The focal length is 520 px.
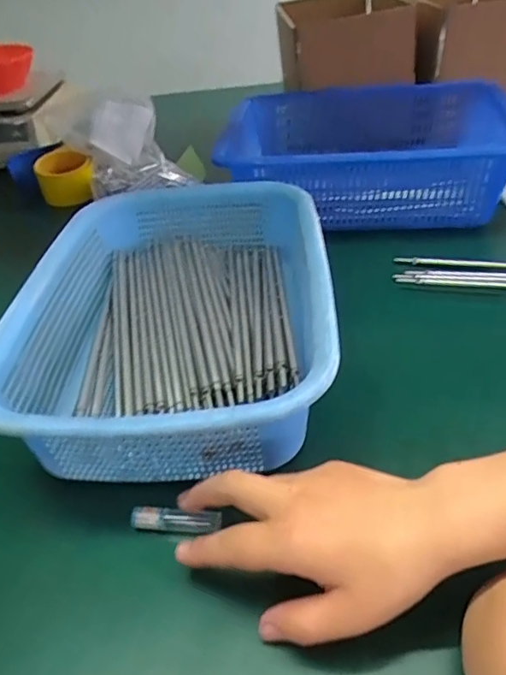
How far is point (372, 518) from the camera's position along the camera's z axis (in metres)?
0.26

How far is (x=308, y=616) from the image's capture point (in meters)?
0.26

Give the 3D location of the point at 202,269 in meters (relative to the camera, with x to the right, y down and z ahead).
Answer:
(-0.051, -0.067, 0.516)

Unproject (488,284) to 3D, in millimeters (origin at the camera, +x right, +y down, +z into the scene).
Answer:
(232, -52, 510)

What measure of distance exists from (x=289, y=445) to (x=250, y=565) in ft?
0.30

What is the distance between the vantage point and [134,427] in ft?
0.98

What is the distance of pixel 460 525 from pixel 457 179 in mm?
398

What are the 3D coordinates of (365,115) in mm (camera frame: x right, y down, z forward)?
(169, -334, 771)

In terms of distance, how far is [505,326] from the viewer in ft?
1.61

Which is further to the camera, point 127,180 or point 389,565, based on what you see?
point 127,180

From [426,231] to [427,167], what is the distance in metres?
0.09

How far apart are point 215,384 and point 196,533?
99 millimetres

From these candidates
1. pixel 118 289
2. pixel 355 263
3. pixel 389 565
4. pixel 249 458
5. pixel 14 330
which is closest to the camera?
pixel 389 565

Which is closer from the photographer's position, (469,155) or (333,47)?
(469,155)

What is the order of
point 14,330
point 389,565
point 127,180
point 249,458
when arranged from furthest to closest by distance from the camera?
point 127,180 > point 14,330 > point 249,458 > point 389,565

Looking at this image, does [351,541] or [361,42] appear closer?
[351,541]

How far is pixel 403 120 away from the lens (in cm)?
76.4

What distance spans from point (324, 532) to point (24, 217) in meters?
0.78

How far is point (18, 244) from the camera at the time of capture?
86.0cm

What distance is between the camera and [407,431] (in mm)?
580

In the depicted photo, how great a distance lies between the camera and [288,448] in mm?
351

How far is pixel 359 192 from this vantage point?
58.9 centimetres

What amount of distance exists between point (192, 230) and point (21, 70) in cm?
51.3
